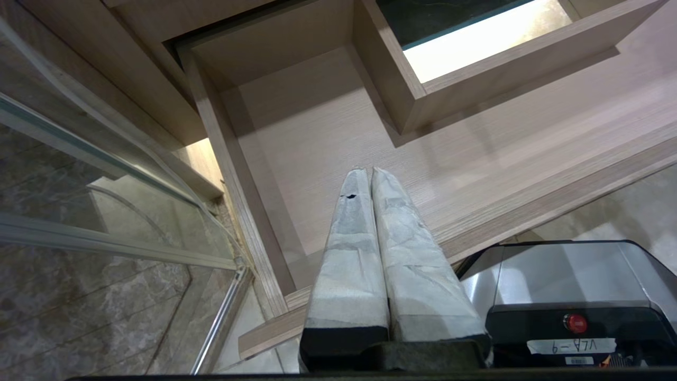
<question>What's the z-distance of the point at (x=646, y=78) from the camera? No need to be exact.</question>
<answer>520 mm.</answer>
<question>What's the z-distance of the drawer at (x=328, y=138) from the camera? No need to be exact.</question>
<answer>509 mm.</answer>
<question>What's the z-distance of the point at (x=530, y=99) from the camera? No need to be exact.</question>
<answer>516 mm.</answer>
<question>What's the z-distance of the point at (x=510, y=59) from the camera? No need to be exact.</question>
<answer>434 mm.</answer>
